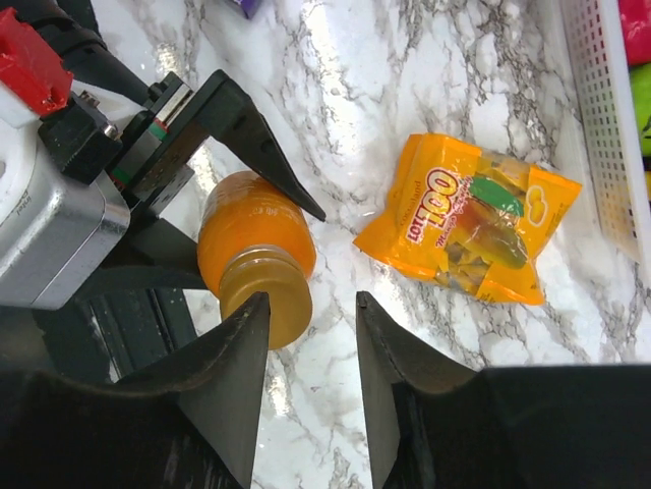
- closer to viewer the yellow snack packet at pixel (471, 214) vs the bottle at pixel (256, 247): bottle
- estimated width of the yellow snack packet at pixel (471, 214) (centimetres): 15.0
